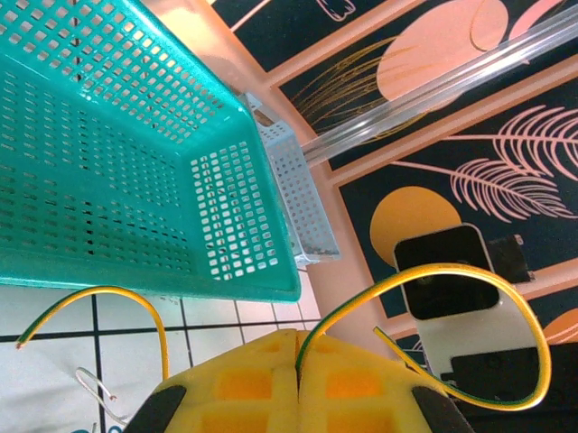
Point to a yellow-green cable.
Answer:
[470,275]

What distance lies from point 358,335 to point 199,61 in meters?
0.59

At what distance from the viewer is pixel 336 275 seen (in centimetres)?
78.0

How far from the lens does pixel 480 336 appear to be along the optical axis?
16.1 centimetres

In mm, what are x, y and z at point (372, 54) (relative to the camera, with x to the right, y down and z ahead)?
(154, -296, 640)

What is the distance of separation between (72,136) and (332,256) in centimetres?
45.4

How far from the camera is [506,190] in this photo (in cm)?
67.6

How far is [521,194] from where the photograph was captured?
0.66 metres

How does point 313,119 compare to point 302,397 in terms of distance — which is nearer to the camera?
point 302,397

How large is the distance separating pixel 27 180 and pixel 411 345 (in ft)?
2.17

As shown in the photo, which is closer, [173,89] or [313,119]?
[173,89]

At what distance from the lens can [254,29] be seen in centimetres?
53.1

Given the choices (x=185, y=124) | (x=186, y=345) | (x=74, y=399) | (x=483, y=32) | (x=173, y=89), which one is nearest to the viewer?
(x=74, y=399)

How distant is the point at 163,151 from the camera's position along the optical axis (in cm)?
43.4

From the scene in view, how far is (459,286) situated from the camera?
169 millimetres

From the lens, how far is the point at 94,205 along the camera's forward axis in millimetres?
310

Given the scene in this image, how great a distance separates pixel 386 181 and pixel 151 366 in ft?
2.04

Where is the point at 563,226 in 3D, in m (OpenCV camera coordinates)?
(0.487, 0.015, 0.623)
